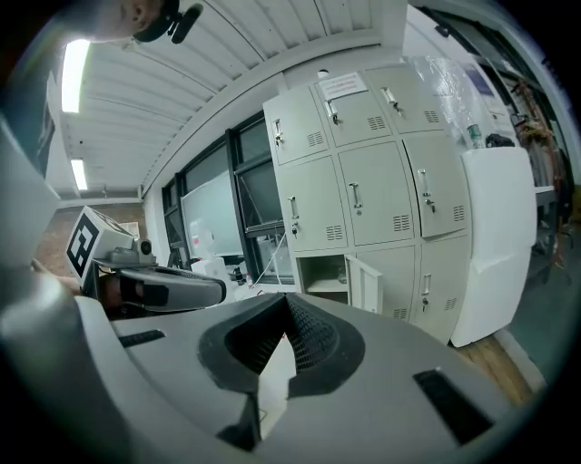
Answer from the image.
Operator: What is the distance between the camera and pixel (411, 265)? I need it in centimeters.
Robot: approximately 46.9 cm
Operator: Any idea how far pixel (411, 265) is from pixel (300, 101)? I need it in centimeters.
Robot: approximately 97.7 cm
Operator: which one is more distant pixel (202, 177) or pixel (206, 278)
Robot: pixel (202, 177)
